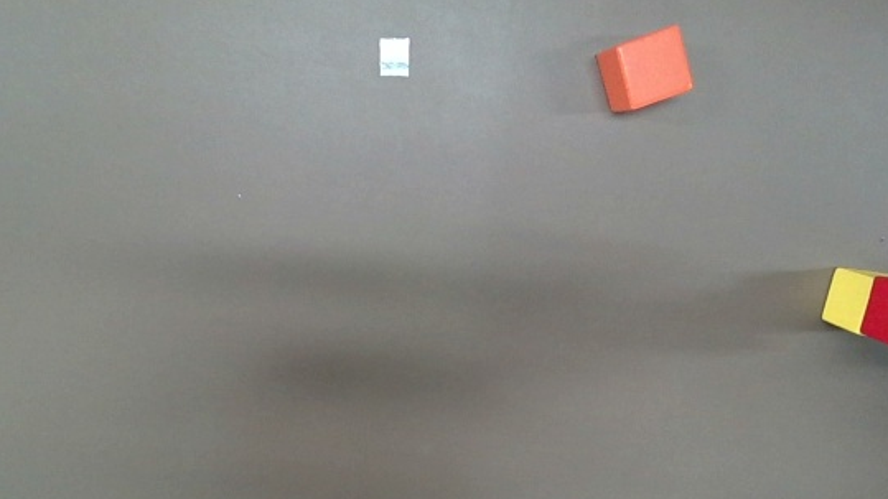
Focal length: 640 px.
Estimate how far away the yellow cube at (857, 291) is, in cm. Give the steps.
True size ≈ 5.2 cm
Endpoints: (845, 329), (865, 270)
Size in pixels = √((865 - 845)² + (329 - 270)²) = 62 px
Distance from the camera = focal length · true size / size in pixels = 640 · 5.2 / 62 = 53.7 cm
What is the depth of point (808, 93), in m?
0.520
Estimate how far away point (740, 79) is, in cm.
51.7
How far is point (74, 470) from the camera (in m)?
0.585
